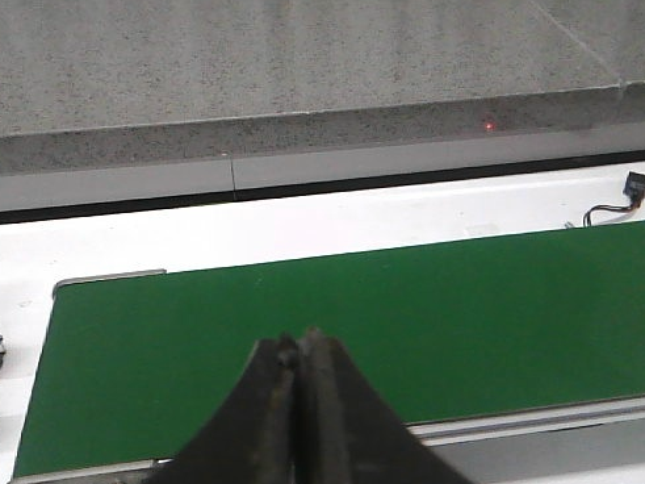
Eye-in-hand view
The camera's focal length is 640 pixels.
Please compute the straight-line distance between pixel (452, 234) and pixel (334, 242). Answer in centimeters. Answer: Best guess: 10.9 cm.
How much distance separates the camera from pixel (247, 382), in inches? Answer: Its depth is about 3.7 in.
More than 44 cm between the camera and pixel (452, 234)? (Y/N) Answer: Y
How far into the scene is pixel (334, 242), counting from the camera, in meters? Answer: About 0.592 m from the camera.
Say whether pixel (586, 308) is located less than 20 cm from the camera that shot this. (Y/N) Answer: N
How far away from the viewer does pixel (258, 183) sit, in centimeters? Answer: Close to 64.5 cm.
